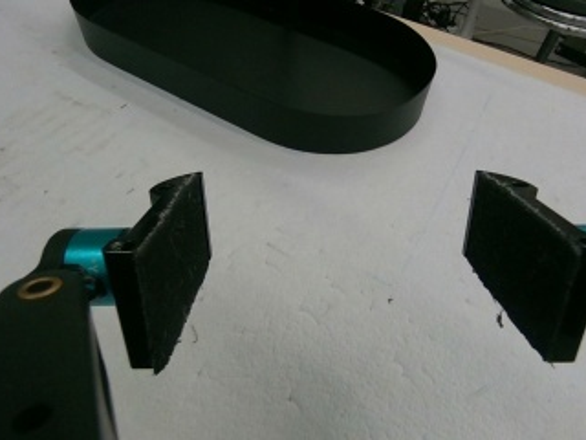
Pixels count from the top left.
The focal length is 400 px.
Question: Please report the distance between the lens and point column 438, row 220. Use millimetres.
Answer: 217 millimetres.

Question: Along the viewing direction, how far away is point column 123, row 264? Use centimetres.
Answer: Roughly 7.4 centimetres from the viewpoint.

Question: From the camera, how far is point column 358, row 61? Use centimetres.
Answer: Its depth is about 32.2 centimetres.

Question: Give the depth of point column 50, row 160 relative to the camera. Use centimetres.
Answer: Its depth is about 23.3 centimetres.

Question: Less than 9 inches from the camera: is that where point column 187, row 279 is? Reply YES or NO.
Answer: YES

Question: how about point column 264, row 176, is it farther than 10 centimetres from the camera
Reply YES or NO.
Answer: YES

